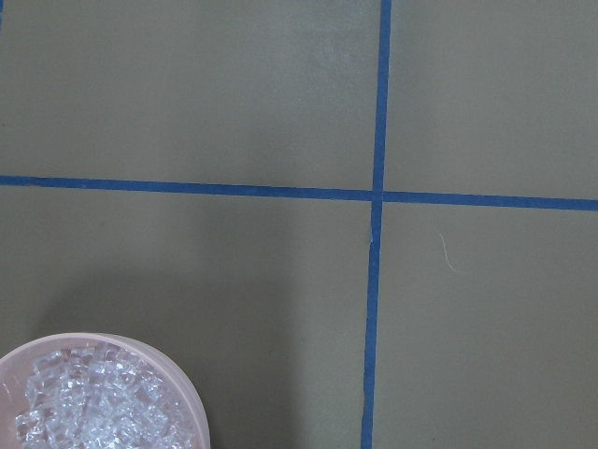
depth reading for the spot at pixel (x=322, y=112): 0.423 metres.
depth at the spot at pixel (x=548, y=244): 0.401 metres.
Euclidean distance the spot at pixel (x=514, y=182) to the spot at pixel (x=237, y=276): 0.277 metres.
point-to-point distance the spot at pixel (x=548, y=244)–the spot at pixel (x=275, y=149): 0.272 metres.
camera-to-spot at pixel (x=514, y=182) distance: 0.407 metres.
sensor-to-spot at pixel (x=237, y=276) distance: 0.419 metres.
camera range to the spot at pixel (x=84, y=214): 0.432 metres.
